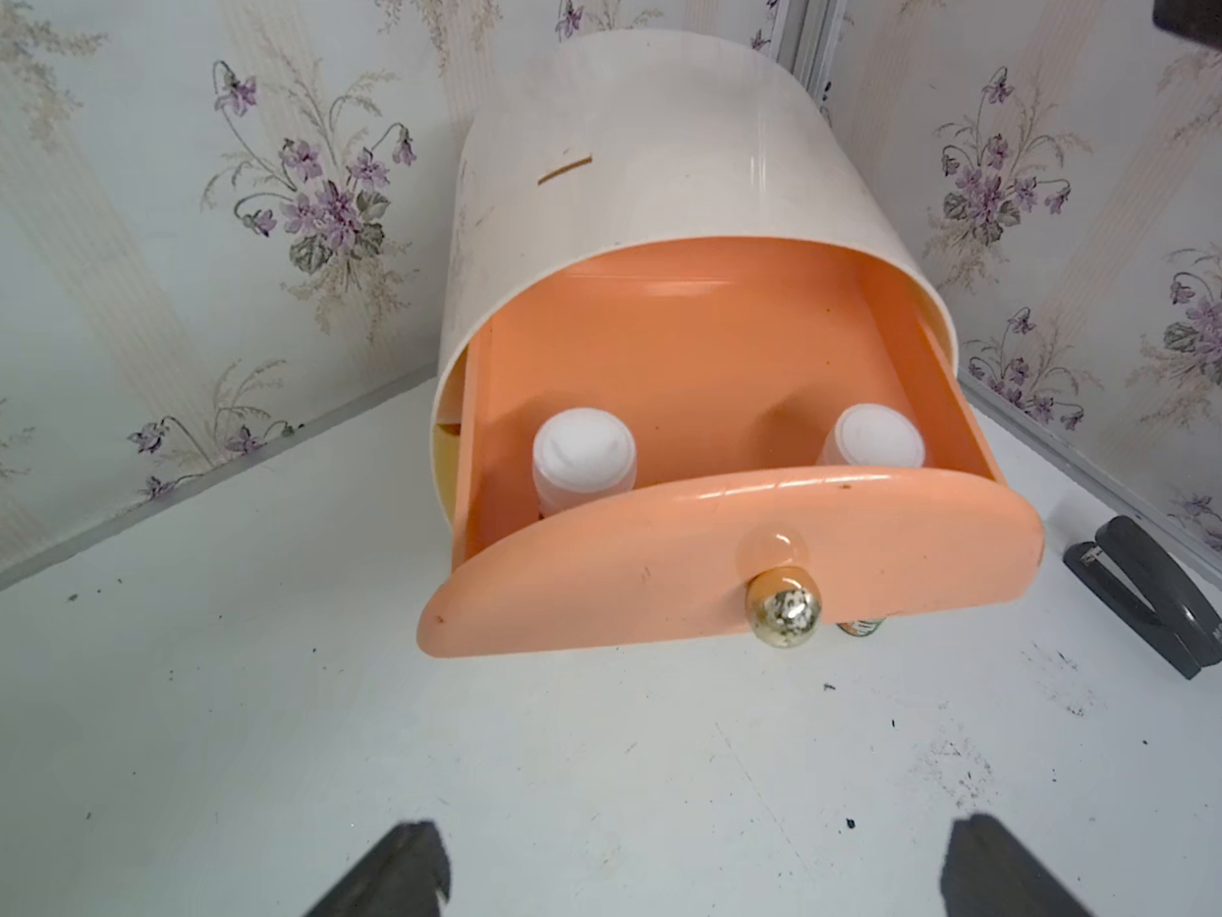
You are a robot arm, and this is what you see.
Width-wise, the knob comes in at 21 millimeters.
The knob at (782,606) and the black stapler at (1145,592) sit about 376 millimeters from each other.
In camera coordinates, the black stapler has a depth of 445 millimeters.
